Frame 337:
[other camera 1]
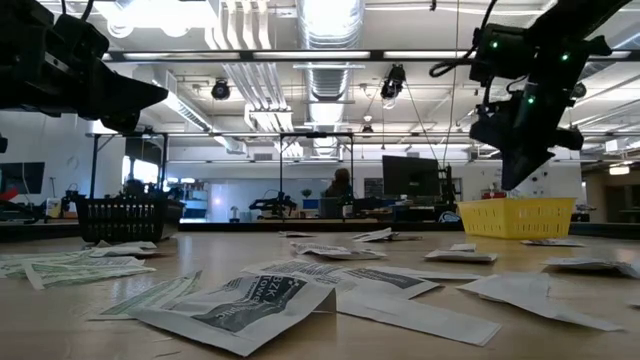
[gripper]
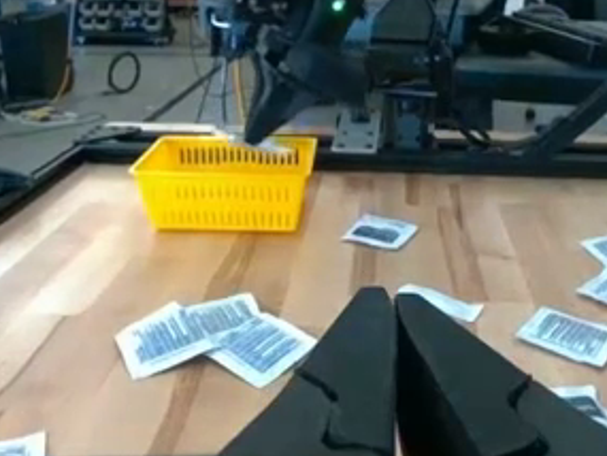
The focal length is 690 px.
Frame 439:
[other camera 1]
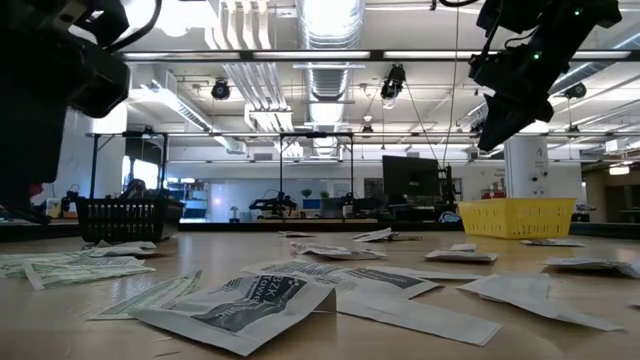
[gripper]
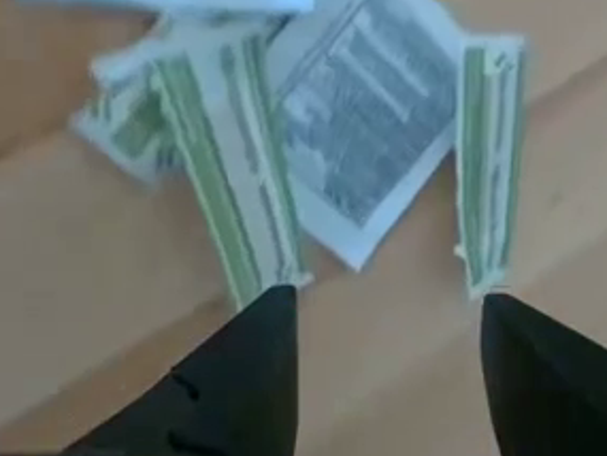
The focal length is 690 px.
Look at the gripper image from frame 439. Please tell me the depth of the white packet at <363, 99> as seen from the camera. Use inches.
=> about 5.8 inches
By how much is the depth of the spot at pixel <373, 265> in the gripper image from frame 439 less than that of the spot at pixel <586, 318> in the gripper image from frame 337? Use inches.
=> 11.4 inches
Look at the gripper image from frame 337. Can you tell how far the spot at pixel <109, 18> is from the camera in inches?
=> about 156.6 inches
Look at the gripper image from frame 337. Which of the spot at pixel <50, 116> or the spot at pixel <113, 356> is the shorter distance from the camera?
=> the spot at pixel <113, 356>
